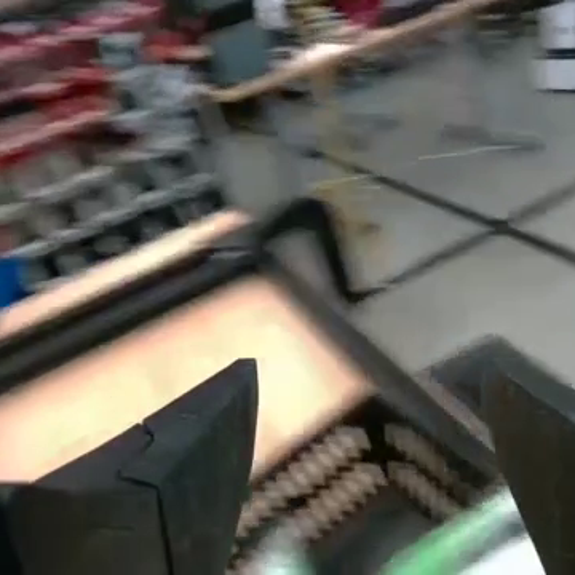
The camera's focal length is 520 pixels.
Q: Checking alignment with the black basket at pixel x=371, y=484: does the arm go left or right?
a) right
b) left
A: a
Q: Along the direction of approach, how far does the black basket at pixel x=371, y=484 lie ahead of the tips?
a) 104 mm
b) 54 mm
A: a
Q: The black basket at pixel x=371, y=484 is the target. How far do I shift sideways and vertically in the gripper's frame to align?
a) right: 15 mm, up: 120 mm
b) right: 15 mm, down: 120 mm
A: b
